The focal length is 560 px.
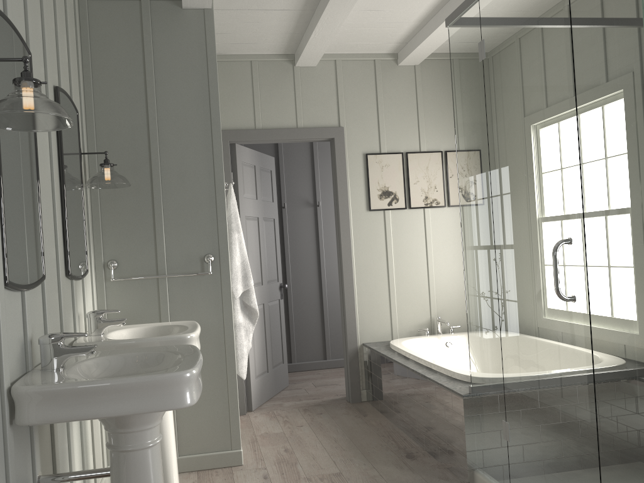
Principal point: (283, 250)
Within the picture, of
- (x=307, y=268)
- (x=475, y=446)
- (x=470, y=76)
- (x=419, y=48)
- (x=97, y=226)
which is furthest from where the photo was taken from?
(x=307, y=268)

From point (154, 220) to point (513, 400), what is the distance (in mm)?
2084

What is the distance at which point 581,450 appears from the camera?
2001mm

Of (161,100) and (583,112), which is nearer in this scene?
(583,112)

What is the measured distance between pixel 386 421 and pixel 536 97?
2521 millimetres

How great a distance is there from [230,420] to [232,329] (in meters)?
0.53

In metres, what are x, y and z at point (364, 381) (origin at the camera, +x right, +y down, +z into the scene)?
(0.65, 1.05, 4.44)

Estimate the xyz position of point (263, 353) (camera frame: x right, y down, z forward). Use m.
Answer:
(-0.16, 0.86, 4.61)

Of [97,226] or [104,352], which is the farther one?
[97,226]

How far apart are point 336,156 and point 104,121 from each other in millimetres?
1900

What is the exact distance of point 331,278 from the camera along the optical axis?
576 centimetres

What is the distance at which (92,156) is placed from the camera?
314 cm

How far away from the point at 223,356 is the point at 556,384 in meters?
1.80

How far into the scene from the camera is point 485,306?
2611 millimetres

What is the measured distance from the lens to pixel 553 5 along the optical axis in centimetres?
200

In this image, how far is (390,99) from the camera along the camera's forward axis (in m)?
4.51

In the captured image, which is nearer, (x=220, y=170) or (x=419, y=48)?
(x=220, y=170)

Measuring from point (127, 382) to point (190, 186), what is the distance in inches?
70.9

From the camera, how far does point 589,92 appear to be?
6.07ft

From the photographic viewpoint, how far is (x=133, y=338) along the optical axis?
9.26ft

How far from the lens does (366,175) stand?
4468mm

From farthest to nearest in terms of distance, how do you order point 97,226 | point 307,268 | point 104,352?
1. point 307,268
2. point 97,226
3. point 104,352

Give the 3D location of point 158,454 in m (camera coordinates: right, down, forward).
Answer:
(-0.42, 0.68, 1.85)
